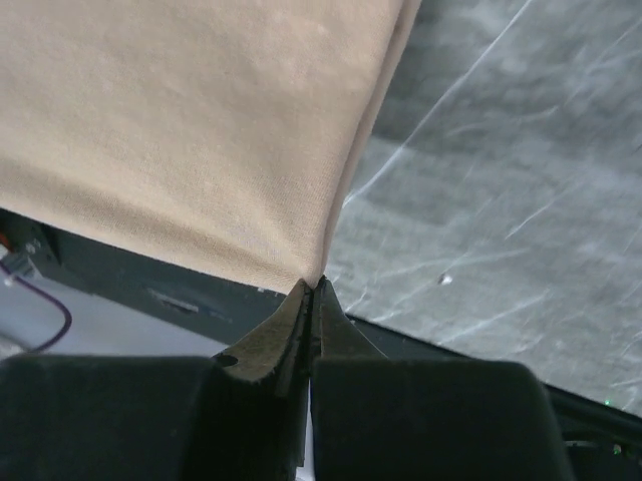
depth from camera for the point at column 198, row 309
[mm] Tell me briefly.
Depth: 369 mm.
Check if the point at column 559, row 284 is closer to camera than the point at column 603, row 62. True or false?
false
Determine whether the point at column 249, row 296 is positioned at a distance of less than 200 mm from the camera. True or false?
false
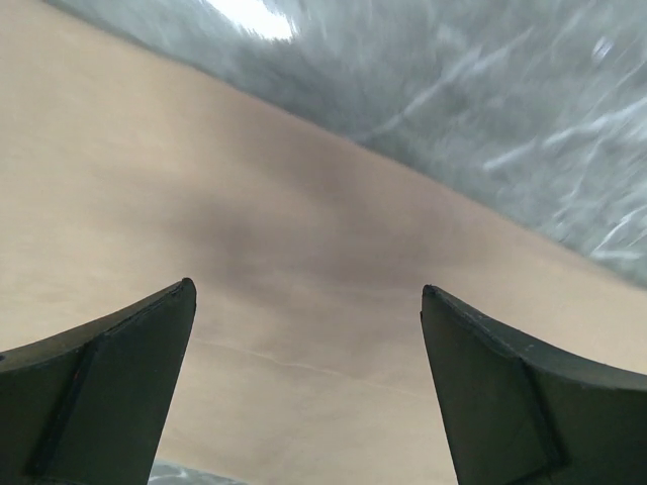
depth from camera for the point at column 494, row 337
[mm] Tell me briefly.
Depth: 92 mm.
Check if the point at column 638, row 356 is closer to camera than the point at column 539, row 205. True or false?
false
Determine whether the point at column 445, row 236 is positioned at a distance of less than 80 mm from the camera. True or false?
false
